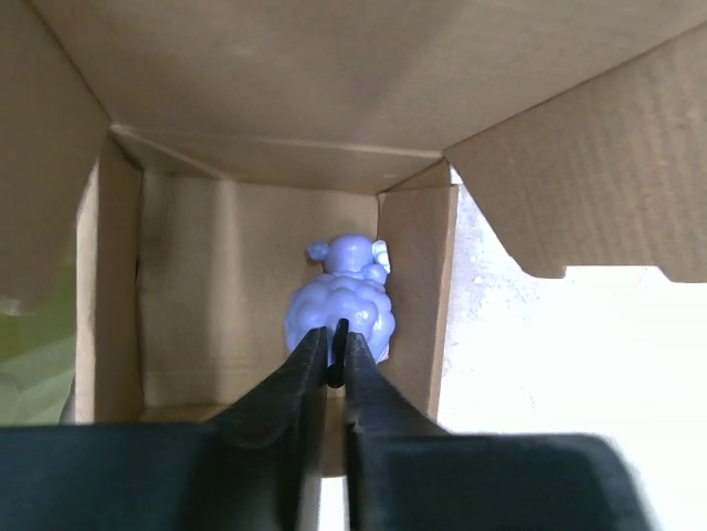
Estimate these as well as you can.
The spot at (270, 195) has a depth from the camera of 20.1cm.
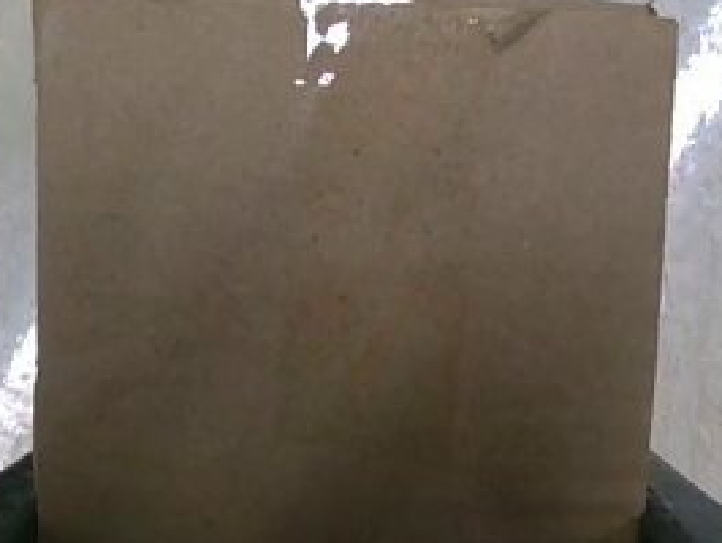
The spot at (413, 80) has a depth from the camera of 9.9cm.
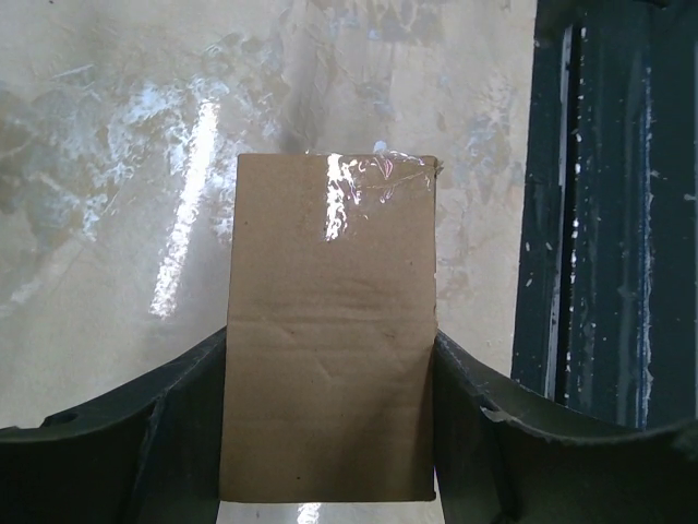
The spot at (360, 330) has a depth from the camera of 12.4cm.
